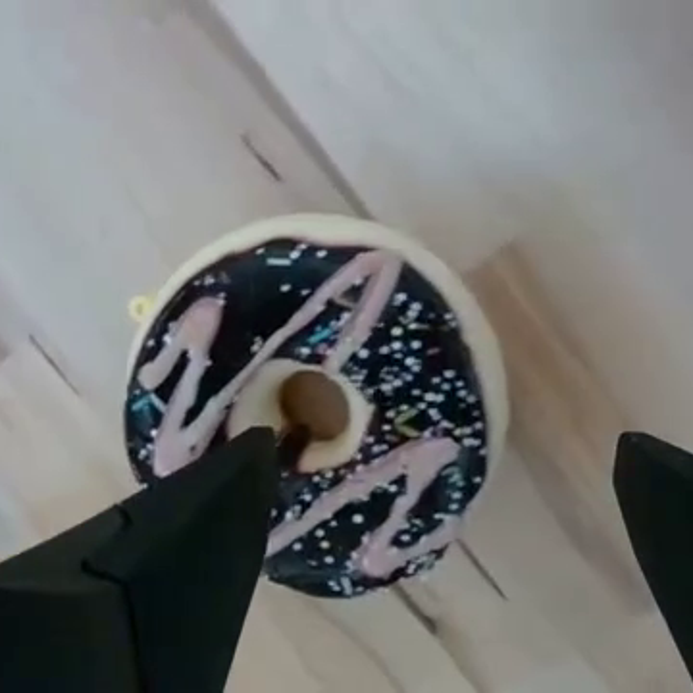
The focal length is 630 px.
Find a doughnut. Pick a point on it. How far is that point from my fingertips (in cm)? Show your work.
Where the fingertips would meet: at (449, 456), depth ≈ 10.9 cm
Doughnut: at (318, 337), depth ≈ 11.8 cm
Ahead = object depth - fingertip depth = 11.8 - 10.9 = 0.9 cm
Right of the fingertips ≈ -2.4 cm
Down from the fingertips ≈ -2.1 cm
Straight-line distance = √(ahead² + right² + down²) = √(0.9² + (-2.4)² + (-2.1)²) = 3.3 cm
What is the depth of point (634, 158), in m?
0.129
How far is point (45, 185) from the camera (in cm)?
15.6
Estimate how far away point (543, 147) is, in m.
0.132
